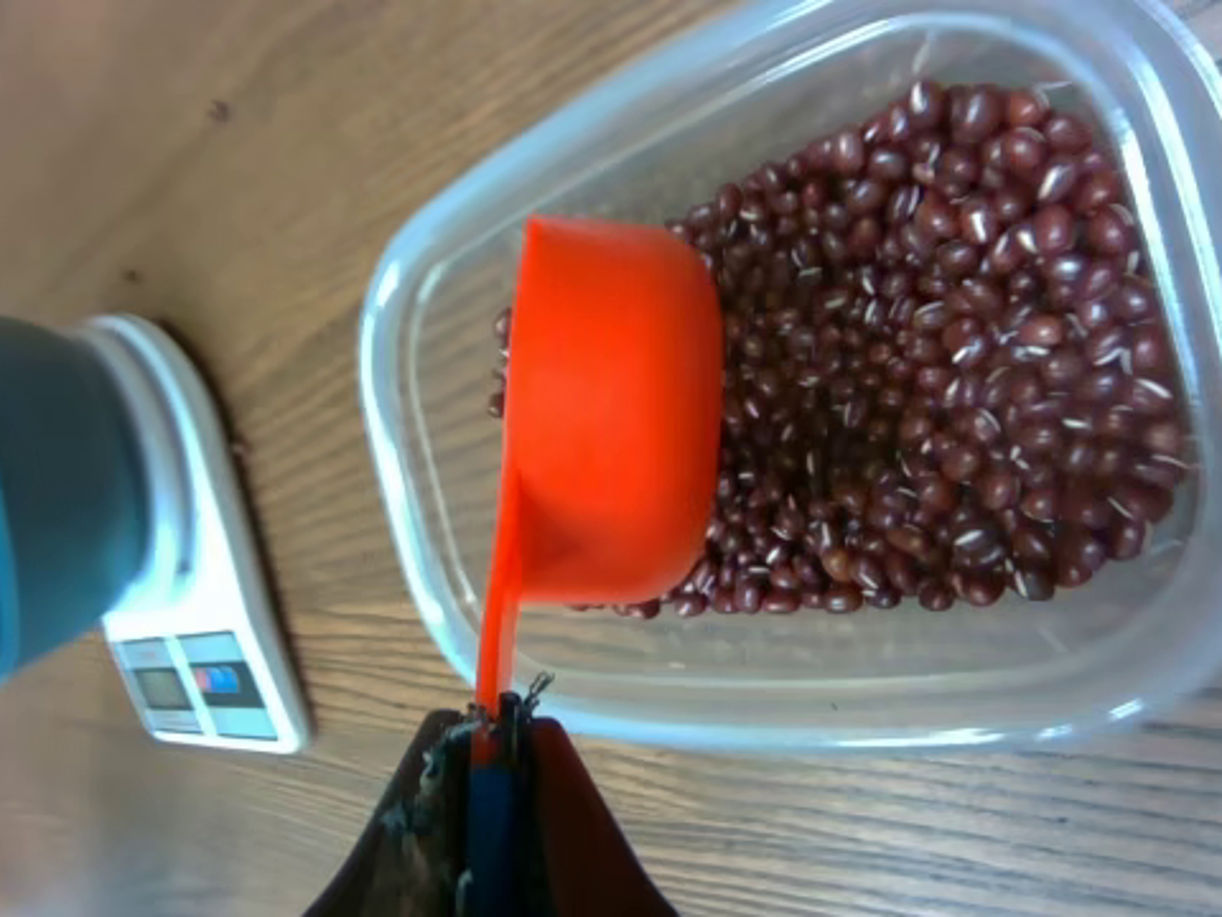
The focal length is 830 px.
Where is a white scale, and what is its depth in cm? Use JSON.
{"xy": [192, 625], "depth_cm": 39.1}
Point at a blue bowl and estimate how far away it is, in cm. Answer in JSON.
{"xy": [3, 424], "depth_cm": 30.3}
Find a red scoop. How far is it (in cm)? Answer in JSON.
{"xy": [609, 459], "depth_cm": 10.9}
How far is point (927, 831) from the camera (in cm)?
20.0
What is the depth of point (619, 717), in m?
0.16
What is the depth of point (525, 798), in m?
0.07
